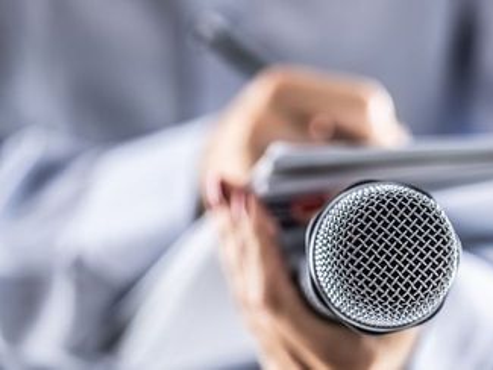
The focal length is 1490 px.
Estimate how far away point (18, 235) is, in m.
0.710
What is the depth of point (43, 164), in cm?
76.3
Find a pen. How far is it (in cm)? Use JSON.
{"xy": [229, 44], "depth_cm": 84.7}
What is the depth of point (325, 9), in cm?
89.4
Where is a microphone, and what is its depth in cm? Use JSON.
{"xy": [379, 258], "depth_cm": 47.6}
